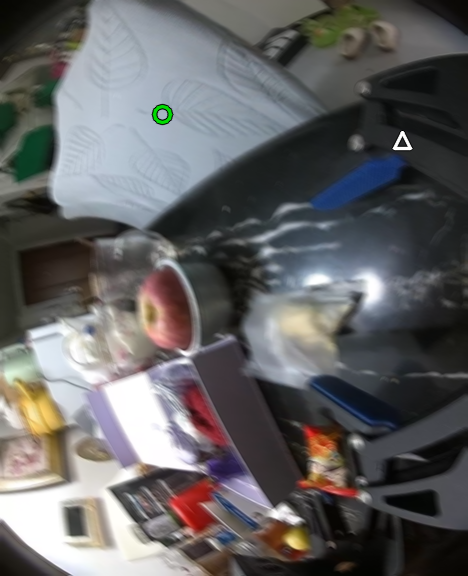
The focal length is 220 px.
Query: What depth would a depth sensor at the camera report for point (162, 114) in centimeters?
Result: About 20.2 centimeters.
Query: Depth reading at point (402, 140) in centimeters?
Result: About 4.3 centimeters.
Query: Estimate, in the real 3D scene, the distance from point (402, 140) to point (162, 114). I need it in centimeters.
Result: About 28.7 centimeters.
